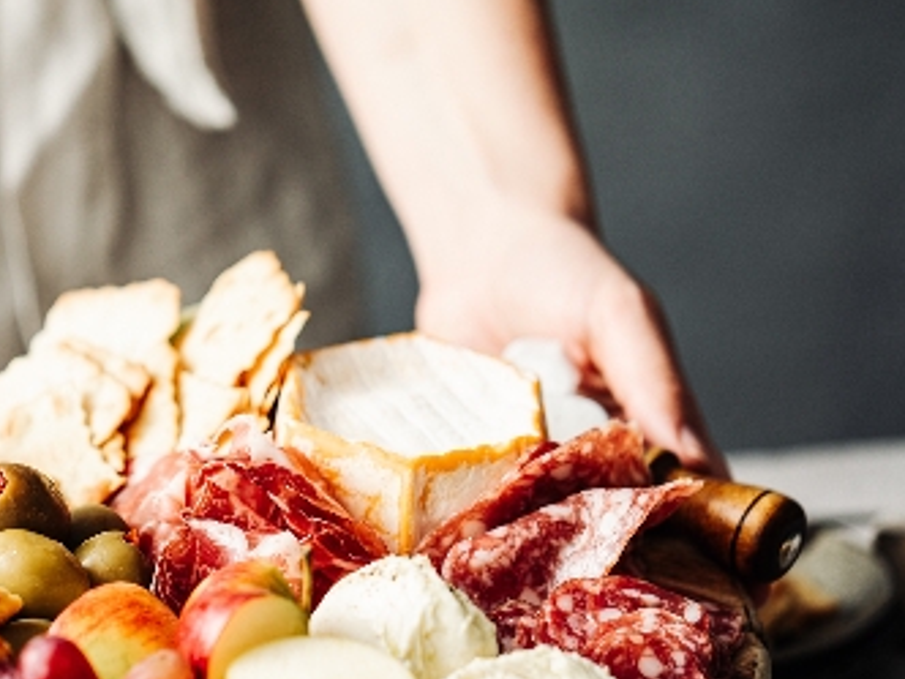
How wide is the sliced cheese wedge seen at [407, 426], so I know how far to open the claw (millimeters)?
95 millimeters
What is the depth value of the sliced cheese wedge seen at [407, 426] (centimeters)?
93.4 centimeters
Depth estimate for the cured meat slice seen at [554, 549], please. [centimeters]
87.4 centimeters
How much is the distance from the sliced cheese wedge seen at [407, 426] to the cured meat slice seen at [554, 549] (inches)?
3.4 inches
